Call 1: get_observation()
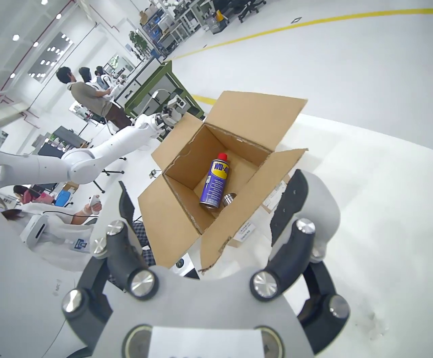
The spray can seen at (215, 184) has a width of 6.7 cm.
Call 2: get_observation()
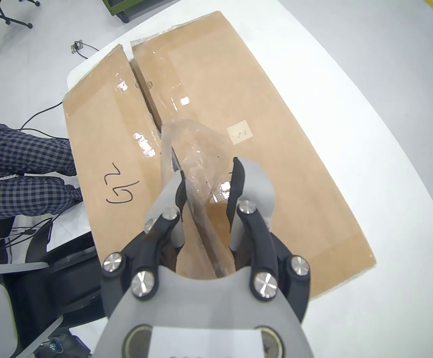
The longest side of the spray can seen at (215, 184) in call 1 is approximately 19.8 cm.
